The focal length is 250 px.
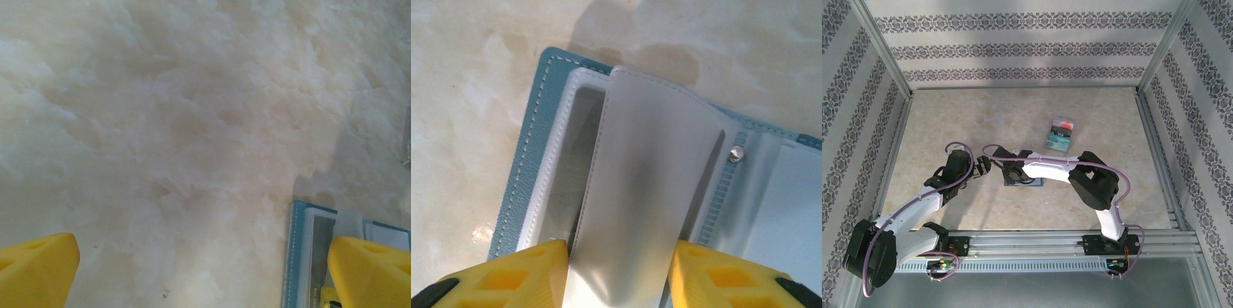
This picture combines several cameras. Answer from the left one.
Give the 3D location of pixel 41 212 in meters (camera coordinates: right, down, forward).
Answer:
(-0.094, 0.033, 0.147)

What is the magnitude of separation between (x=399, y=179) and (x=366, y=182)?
58 mm

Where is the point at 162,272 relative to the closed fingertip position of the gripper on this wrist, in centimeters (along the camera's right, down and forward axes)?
(-2.6, 4.2, 7.1)

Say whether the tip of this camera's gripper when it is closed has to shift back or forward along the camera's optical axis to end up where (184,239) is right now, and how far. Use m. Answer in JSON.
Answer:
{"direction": "forward", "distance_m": 0.082}

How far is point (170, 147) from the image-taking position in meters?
0.189

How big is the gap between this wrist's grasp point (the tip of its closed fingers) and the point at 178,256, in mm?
86

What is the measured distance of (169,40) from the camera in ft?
0.697

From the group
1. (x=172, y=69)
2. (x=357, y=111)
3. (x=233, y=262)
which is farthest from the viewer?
(x=357, y=111)

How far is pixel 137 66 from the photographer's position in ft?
0.640

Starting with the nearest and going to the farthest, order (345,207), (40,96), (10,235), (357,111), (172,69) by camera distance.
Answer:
(10,235)
(40,96)
(172,69)
(345,207)
(357,111)

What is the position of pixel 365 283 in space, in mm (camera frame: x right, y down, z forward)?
(49, 38, 75)

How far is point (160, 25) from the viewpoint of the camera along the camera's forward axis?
21.3 centimetres

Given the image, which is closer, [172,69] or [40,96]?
[40,96]

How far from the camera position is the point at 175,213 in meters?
0.178

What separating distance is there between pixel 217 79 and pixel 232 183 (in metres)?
0.092

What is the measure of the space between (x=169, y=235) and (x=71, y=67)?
5.33 inches

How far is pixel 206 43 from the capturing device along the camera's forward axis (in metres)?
0.227

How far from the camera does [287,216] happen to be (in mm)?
213

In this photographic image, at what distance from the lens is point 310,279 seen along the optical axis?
0.642ft

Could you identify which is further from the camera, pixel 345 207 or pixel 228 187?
pixel 345 207

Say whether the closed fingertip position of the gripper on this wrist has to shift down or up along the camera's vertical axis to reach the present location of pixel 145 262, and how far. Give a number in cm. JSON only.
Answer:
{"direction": "down", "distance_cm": 3.4}

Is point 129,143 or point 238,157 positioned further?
point 238,157

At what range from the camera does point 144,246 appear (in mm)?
164

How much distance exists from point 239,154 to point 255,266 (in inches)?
3.45

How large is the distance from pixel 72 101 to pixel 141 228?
9.7 cm

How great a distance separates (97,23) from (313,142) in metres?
0.217

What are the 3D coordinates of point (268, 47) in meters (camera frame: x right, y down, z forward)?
(0.068, -0.110, 0.256)
